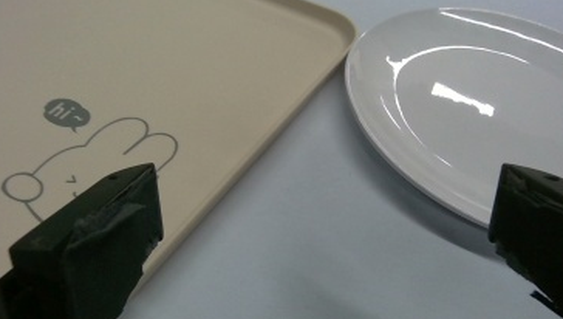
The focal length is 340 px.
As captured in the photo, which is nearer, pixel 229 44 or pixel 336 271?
pixel 336 271

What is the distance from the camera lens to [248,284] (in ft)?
0.484

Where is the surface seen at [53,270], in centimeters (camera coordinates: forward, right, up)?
(5.6, -3.7, -1.8)

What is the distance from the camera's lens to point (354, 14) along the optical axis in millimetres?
287

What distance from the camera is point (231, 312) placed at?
14.1 cm

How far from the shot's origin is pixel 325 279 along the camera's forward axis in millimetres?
149

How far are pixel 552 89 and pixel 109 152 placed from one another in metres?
0.295

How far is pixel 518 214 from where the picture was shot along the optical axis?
0.075 meters

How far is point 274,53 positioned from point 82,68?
0.130 meters

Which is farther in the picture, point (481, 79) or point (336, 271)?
point (481, 79)

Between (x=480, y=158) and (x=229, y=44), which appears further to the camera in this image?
(x=229, y=44)

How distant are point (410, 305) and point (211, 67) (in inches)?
7.33

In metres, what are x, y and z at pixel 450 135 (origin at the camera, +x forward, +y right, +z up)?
(0.202, 0.104, 0.015)

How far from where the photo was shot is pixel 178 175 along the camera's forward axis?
0.178m

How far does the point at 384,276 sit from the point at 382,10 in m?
0.238

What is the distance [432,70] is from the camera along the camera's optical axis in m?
0.239

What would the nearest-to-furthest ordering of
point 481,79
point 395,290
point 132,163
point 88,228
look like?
point 88,228, point 395,290, point 132,163, point 481,79

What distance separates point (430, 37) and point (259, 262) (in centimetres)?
21.6

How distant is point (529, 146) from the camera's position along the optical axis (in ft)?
0.650

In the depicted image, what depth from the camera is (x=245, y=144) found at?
192 millimetres

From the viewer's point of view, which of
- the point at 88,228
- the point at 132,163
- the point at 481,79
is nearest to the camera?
the point at 88,228

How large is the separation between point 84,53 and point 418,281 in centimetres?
25.3

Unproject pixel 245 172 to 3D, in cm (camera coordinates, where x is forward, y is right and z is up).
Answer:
(18.1, -1.9, -0.7)
